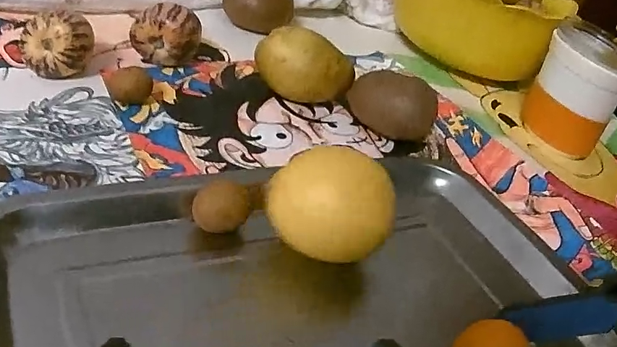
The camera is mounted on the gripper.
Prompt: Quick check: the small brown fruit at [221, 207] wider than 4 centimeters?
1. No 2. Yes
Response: 1

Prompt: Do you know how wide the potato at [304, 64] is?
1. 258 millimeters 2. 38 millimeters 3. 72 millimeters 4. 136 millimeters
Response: 3

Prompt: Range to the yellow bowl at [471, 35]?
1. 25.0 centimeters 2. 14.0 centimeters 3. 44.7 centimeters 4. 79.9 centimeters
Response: 3

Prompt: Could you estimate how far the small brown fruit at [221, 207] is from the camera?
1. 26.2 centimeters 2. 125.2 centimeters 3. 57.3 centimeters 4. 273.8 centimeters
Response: 1

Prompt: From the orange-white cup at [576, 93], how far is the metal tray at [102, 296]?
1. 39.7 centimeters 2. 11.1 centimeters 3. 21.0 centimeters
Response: 1

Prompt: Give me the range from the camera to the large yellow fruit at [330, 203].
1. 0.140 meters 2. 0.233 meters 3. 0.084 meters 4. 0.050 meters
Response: 2

